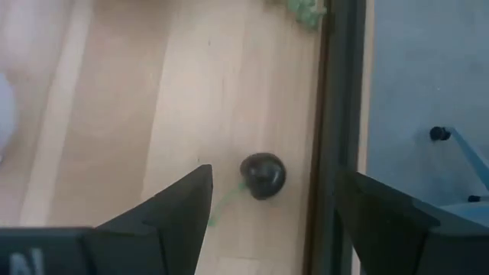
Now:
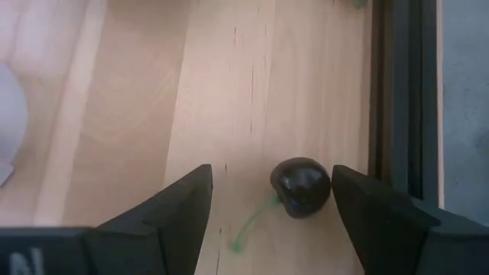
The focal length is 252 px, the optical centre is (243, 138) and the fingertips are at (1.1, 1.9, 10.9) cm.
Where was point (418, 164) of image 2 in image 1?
[345, 158]
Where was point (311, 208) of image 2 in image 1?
[270, 192]
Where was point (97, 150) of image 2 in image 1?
[84, 143]
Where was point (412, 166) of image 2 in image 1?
[343, 161]
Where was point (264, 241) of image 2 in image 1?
[232, 217]
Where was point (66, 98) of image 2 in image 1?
[54, 95]
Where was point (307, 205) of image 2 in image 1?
[268, 190]
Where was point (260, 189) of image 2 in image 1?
[229, 176]
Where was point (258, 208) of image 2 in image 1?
[228, 192]
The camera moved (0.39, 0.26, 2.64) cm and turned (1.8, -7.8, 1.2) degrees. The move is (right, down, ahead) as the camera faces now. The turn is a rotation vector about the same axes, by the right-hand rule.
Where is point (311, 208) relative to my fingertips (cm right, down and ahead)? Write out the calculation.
In image 1: (270, 192)
Lens distortion: small
Corrected for the turn = (270, 192) rotated by (-1.8, 7.8, -1.2) degrees = (307, 201)
Parallax in y = 201 - 208 = -7 px, too small to triangulate
Depth by eye ≈ 10.8 cm
Right of the camera = (x - centre x) · depth / focal length = (311 - 243) · 10.8 / 252 = 2.9 cm
Down from the camera = (y - centre y) · depth / focal length = (208 - 138) · 10.8 / 252 = 3.0 cm
Offset = (right, down, depth) - fingertips = (2.9, 3.0, 10.8) - (1.1, 1.9, 10.9) = (1.8, 1.1, -0.1) cm
Between the fingers? maybe
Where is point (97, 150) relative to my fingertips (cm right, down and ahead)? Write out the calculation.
In image 1: (84, 143)
Lens distortion: small
Corrected for the turn = (84, 143) rotated by (-1.8, 7.8, -1.2) degrees = (128, 153)
Parallax in x = 128 - 97 = 31 px
Pixels from centre = 128 - 243 = -115 px
Depth = (focal length · move right - pixels from centre · move ahead) / parallax = (252 · 0.39 - (-115) · 2.64) / 31 = (98.28 - (-303.6)) / 31 = 401.88 / 31 = 13.0 cm
Right of the camera = (x - centre x) · depth / focal length = (97 - 243) · 13.0 / 252 = -7.5 cm
Down from the camera = (y - centre y) · depth / focal length = (150 - 138) · 13.0 / 252 = 0.6 cm
Offset = (right, down, depth) - fingertips = (-7.5, 0.6, 13.0) - (1.1, 1.9, 10.9) = (-8.6, -1.3, 2.1) cm
Between the fingers? no
